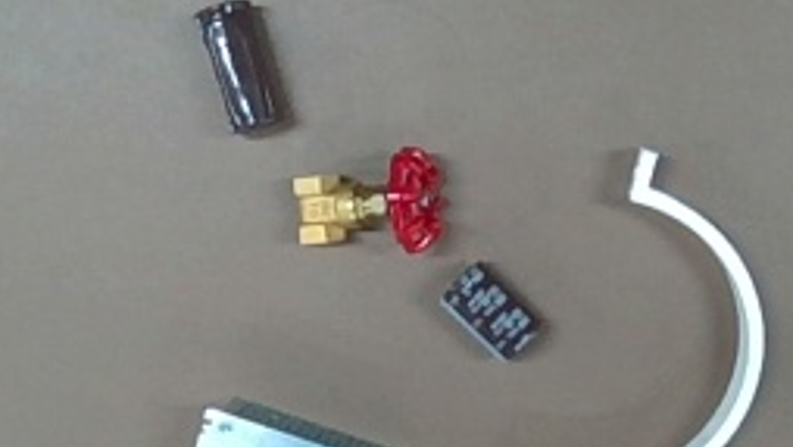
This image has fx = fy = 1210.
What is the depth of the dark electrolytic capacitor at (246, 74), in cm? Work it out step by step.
Actual size ≈ 6.5 cm
Opposite edges: (225, 1), (262, 130)
Size in the image = √((262 - 225)² + (130 - 1)²) = 134 px
Depth = focal length × actual size / size in the image = 1210 × 6.5 / 134 = 58.7 cm
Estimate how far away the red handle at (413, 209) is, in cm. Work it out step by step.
Actual size ≈ 5.0 cm
Opposite edges: (413, 148), (413, 251)
Size in the image = 251 - 148 = 103 px
Depth = focal length × actual size / size in the image = 1210 × 5.0 / 103 = 58.7 cm
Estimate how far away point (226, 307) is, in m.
0.649
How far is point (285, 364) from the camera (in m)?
0.653
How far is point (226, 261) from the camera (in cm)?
64.4
